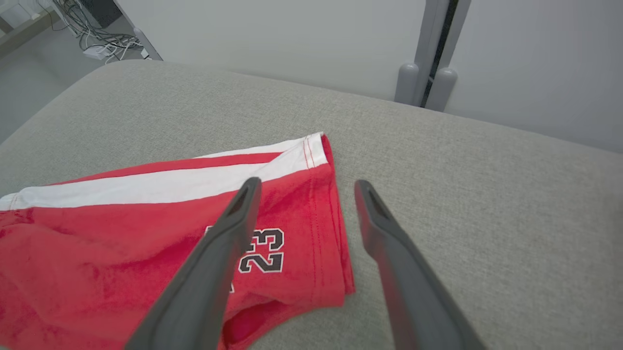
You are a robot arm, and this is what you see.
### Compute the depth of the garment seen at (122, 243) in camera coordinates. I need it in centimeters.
17.5cm

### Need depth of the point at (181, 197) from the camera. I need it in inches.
7.8in

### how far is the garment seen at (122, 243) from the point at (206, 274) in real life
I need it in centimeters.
16.1cm

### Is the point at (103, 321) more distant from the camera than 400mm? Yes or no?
no

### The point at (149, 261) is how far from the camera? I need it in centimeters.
16.9cm

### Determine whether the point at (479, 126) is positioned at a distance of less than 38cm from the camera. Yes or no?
yes

